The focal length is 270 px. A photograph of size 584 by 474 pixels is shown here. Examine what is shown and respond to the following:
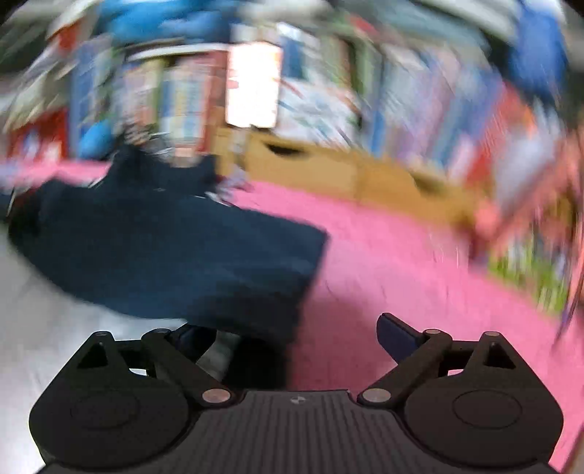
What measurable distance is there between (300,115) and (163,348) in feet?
1.271

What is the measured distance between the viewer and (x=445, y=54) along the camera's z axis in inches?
12.78

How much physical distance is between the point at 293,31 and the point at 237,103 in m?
0.169

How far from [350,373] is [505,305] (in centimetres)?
23.9

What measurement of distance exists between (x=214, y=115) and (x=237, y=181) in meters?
0.127

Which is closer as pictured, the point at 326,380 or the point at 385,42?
the point at 326,380

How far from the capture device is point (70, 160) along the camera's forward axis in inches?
15.64

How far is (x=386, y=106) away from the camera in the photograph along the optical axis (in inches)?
14.68

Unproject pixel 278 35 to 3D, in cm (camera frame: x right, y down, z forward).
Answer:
(-3.2, -37.5, 36.6)

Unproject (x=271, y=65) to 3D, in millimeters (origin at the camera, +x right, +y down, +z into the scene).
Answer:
(-43, -313, 382)

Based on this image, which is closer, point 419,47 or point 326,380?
point 326,380

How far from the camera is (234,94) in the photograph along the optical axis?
0.396 metres

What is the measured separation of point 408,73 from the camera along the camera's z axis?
338mm

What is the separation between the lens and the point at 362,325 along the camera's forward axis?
0.716ft

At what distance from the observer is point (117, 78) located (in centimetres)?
36.7

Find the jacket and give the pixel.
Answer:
[164, 248]

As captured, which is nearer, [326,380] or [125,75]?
[326,380]

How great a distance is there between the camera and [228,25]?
35.3 centimetres
